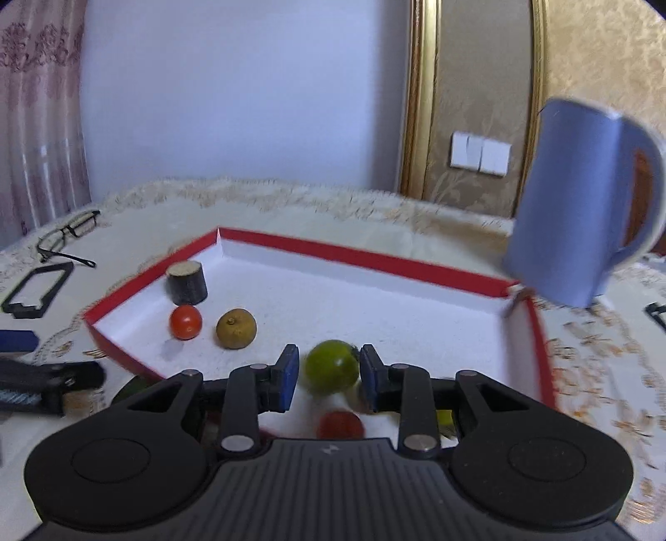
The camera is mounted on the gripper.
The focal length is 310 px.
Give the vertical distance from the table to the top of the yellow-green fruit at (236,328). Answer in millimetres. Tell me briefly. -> It reaches 28 millimeters.
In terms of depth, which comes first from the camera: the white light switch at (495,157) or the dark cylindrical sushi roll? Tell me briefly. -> The dark cylindrical sushi roll, it seems.
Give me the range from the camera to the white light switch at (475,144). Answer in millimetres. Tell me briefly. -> Roughly 706 millimeters from the viewpoint.
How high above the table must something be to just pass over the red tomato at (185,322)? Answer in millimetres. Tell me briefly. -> Its top is 26 millimeters up.
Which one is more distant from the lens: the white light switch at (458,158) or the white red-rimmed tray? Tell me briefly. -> Looks like the white light switch.
